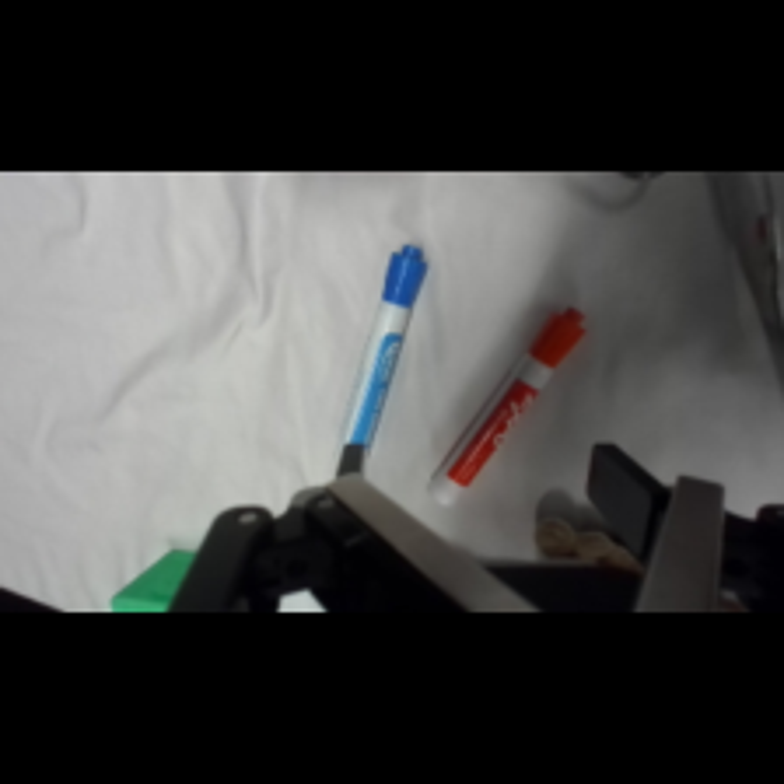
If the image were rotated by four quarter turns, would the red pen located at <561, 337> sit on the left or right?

right

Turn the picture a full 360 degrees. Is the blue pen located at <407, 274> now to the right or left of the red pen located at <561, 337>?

left

